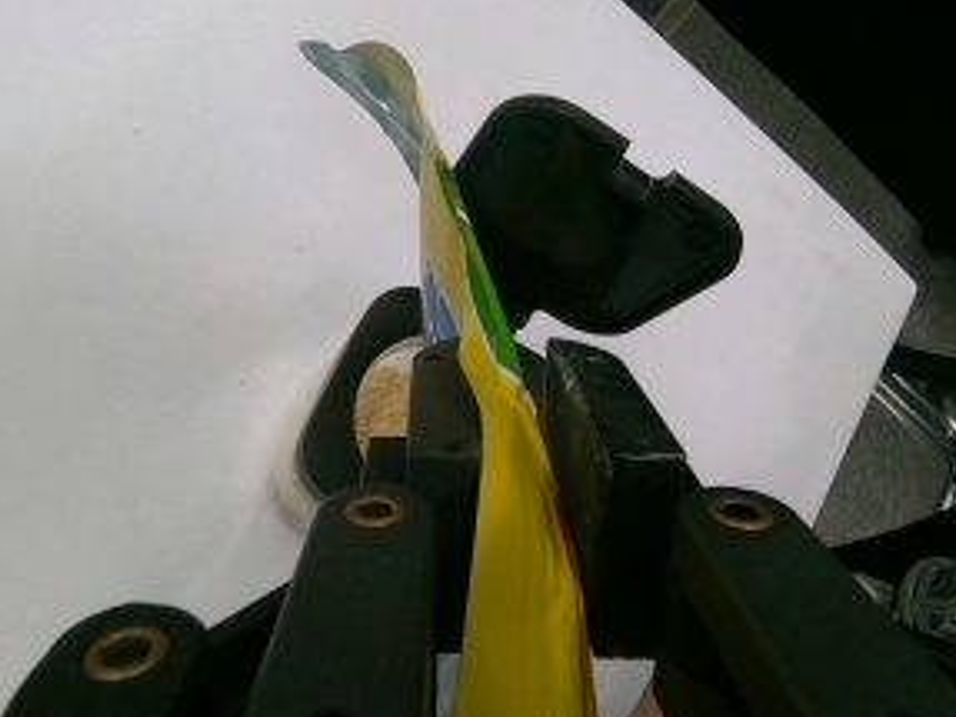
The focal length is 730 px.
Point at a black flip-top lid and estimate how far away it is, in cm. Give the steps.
Pixel: (607, 241)
Edge pixels: (460, 157), (674, 305)
Apparent span = √((674 - 460)² + (305 - 157)²) = 260 px
Actual span ≈ 7.3 cm
Depth = focal length · actual span / apparent span = 730 · 7.3 / 260 = 20.5 cm
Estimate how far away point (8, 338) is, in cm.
25.9
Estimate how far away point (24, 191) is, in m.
0.274
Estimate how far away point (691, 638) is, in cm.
7.5
